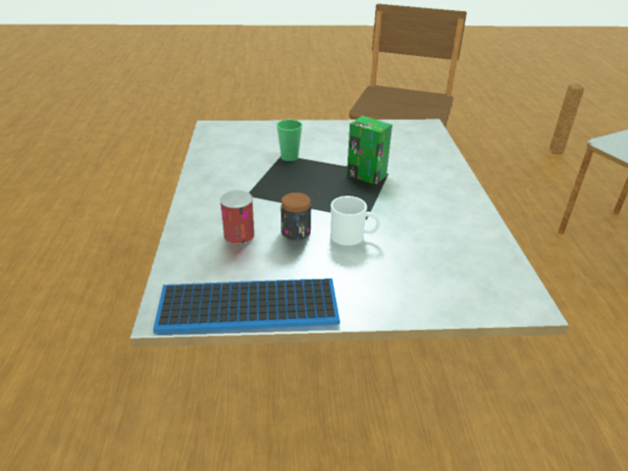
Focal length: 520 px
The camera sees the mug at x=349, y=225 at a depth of 1.21 metres.
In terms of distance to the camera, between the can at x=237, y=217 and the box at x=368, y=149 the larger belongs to the box.
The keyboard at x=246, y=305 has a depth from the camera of 1.04 metres.
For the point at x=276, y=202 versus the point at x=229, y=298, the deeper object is the point at x=276, y=202.
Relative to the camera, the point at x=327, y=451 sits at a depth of 1.52 metres.
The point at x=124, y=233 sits 2.38 metres from the camera.
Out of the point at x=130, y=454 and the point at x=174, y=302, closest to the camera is the point at x=174, y=302.
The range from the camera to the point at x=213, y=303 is 1.05 metres.
